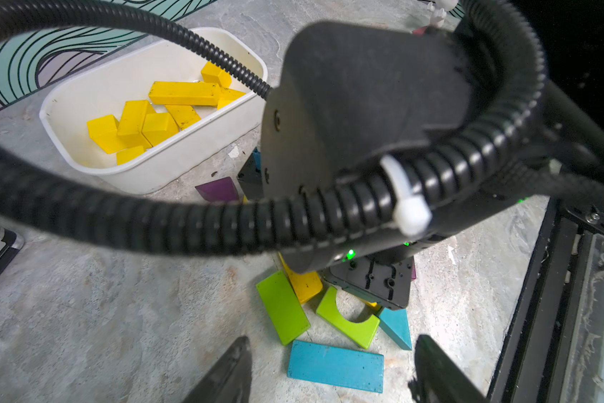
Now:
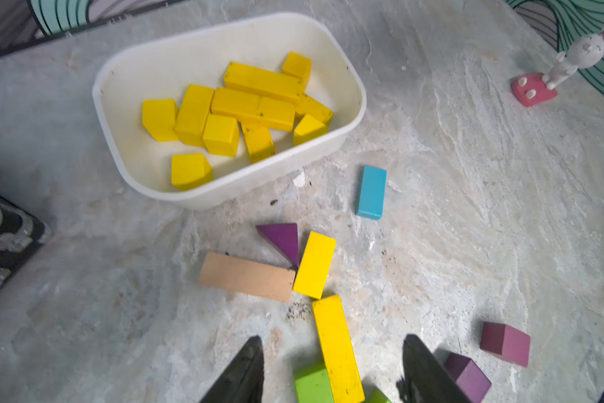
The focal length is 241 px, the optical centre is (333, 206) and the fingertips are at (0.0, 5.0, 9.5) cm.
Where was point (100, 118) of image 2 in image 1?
[48, 131]
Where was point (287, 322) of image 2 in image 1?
[241, 259]
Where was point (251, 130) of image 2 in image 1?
[185, 122]
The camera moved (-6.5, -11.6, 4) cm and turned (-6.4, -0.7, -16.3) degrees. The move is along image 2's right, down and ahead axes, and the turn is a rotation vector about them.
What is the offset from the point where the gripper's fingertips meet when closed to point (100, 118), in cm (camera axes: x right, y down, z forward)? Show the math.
Same point in image 1: (48, 131)
Lens distortion: small
Without the rotation = (48, 131) rotated by (6.4, 0.7, 16.3) degrees = (75, 20)
Parallax in y = 20 − 118 = -98 px
Pixels from centre = 20 − 206 = -186 px
Depth = (focal length × move down − pixels from centre × move ahead) / parallax = (241 × (-11.6) − (-186) × 4) / (-98) = (-2795.6 − (-744)) / (-98) = -2051.6 / (-98) = 20.9 cm
Right of the camera ≈ -20.2 cm
Down from the camera ≈ -7.2 cm
Offset = (right, down, depth) − fingertips = (-20.2, -7.2, 20.9) − (0.0, 5.0, 9.5) = (-20.2, -12.2, 11.4) cm
Between the fingers? no
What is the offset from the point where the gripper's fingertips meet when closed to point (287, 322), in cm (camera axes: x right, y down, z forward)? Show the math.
Same point in image 1: (241, 259)
Lens distortion: small
Without the rotation = (241, 259) rotated by (6.4, 0.7, 16.3) degrees = (238, 205)
Parallax in y = 205 − 322 = -117 px
Pixels from centre = 205 − 206 = -1 px
Depth = (focal length × move down − pixels from centre × move ahead) / parallax = (241 × (-11.6) − (-1) × 4) / (-117) = (-2795.6 − (-4)) / (-117) = -2791.6 / (-117) = 23.9 cm
Right of the camera ≈ -4.5 cm
Down from the camera ≈ 10.8 cm
Offset = (right, down, depth) − fingertips = (-4.5, 10.8, 23.9) − (0.0, 5.0, 9.5) = (-4.5, 5.8, 14.4) cm
Between the fingers? no
